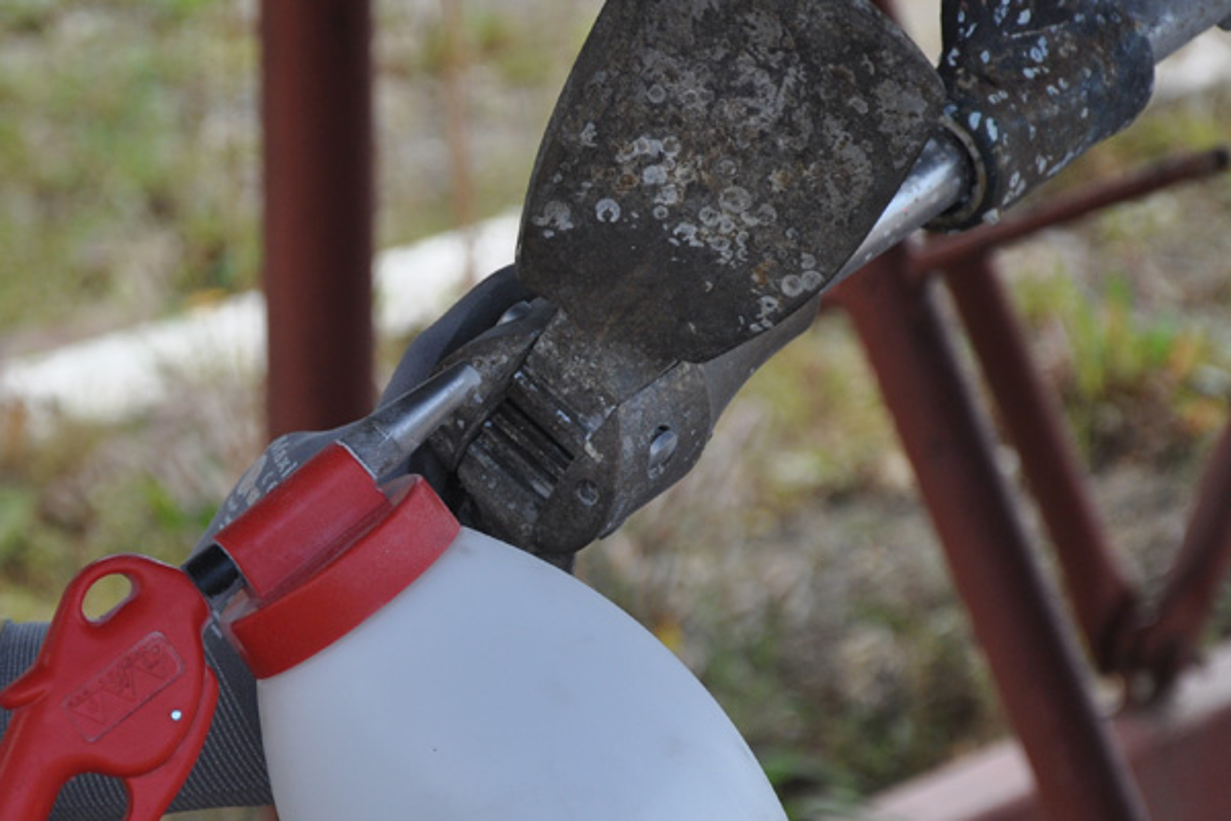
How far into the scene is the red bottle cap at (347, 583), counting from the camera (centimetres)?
66.3 cm

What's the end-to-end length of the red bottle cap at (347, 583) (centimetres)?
6.3 cm

